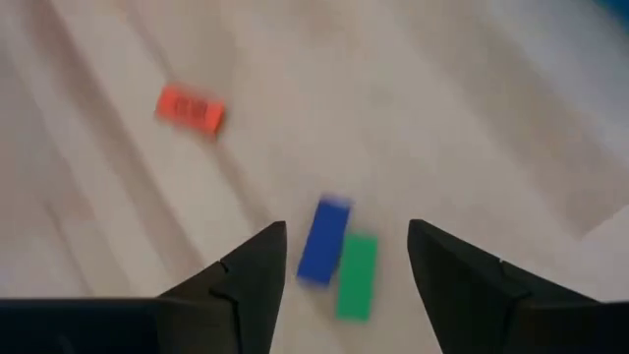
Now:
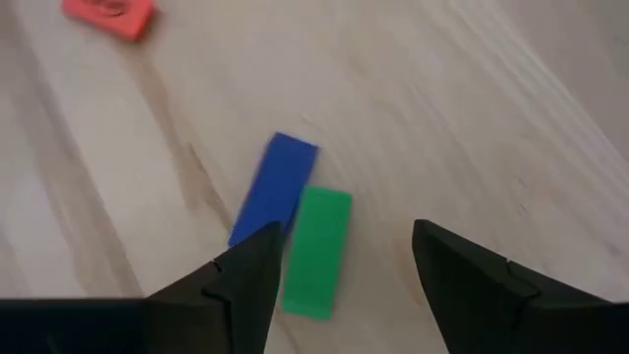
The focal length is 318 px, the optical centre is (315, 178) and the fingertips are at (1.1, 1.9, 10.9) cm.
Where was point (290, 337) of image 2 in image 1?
[337, 337]
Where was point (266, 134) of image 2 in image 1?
[315, 198]
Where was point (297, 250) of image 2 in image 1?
[342, 280]
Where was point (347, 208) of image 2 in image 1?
[375, 250]
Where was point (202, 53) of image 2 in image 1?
[263, 140]
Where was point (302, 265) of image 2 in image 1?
[346, 289]
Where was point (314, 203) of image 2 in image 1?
[350, 246]
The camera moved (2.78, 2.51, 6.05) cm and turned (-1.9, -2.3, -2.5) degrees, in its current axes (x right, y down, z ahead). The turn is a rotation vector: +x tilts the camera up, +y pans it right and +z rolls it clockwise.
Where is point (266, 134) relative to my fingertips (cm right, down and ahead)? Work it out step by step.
Match in image 1: (315, 198)
Lens distortion: small
With the camera's turn undone = (315, 198) rotated by (1.9, 2.3, 2.5) degrees = (327, 188)
Parallax in x = 327 - 266 = 61 px
Pixels from centre = 327 - 315 = 12 px
Depth = (focal length · move right - pixels from centre · move ahead) / parallax = (318 · 2.78 - 12 · 6.05) / 61 = (884.04 - 72.6) / 61 = 811.44 / 61 = 13.3 cm
Right of the camera = (x - centre x) · depth / focal length = (266 - 315) · 13.3 / 318 = -2.0 cm
Down from the camera = (y - centre y) · depth / focal length = (134 - 178) · 13.3 / 318 = -1.8 cm
From the fingertips = (right, down, depth) - fingertips = (-2.0, -1.8, 13.3) - (1.1, 1.9, 10.9) = (-3.1, -3.7, 2.4) cm
Between the fingers? no
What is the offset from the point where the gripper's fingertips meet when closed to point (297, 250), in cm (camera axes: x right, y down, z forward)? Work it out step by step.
Match in image 1: (342, 280)
Lens distortion: small
With the camera's turn undone = (342, 280) rotated by (1.9, 2.3, 2.5) degrees = (350, 270)
Parallax in x = 350 - 297 = 53 px
Pixels from centre = 350 - 315 = 35 px
Depth = (focal length · move right - pixels from centre · move ahead) / parallax = (318 · 2.78 - 35 · 6.05) / 53 = (884.04 - 211.75) / 53 = 672.29 / 53 = 12.7 cm
Right of the camera = (x - centre x) · depth / focal length = (297 - 315) · 12.7 / 318 = -0.7 cm
Down from the camera = (y - centre y) · depth / focal length = (250 - 178) · 12.7 / 318 = 2.9 cm
From the fingertips = (right, down, depth) - fingertips = (-0.7, 2.9, 12.7) - (1.1, 1.9, 10.9) = (-1.8, 1.0, 1.8) cm
Between the fingers? maybe
